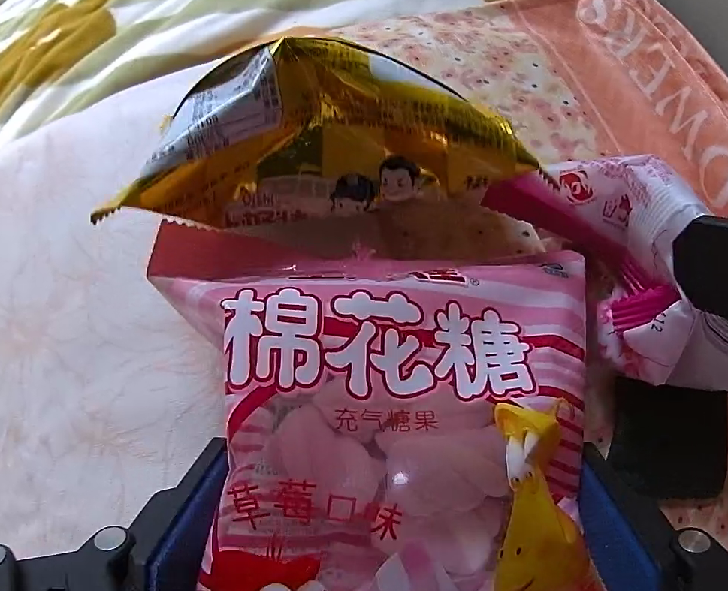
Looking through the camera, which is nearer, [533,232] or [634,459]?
[634,459]

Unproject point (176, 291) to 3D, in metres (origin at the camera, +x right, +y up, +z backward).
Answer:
(-0.043, 0.001, -0.101)

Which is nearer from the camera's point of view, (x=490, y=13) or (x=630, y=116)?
(x=630, y=116)

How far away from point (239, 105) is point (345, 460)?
8.0cm

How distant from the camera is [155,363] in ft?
0.426

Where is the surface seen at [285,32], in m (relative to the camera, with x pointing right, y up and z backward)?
(-0.091, 0.290, -0.446)

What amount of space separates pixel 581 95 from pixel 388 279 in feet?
0.525

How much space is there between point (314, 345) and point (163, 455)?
69 mm

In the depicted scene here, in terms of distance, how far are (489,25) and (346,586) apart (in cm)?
24.7

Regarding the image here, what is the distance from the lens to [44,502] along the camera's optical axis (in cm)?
10.9

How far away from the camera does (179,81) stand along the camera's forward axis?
18.4 centimetres

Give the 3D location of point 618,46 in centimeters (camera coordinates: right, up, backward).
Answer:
(12.9, 13.4, -19.0)

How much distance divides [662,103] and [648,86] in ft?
0.041

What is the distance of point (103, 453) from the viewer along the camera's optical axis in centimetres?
11.8

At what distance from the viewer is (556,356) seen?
88 mm

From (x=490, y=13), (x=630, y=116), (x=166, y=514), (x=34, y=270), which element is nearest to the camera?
(x=166, y=514)

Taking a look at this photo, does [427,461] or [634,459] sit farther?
[634,459]

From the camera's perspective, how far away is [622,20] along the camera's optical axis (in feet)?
0.615

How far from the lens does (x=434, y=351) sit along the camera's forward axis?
8.8 centimetres

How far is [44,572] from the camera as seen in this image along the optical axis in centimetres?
5.4

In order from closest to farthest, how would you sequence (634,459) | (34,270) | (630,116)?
1. (634,459)
2. (34,270)
3. (630,116)

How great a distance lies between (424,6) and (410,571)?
562 millimetres

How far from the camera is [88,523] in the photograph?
109 mm
